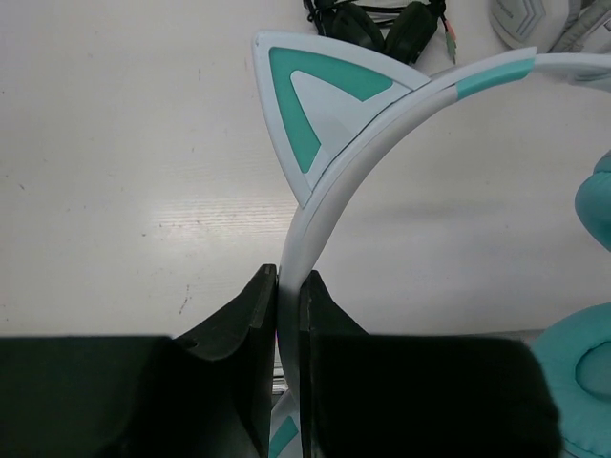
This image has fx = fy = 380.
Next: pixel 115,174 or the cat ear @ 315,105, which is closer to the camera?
The cat ear @ 315,105
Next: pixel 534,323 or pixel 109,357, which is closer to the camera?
Pixel 109,357
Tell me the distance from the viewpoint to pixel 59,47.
20.0 inches
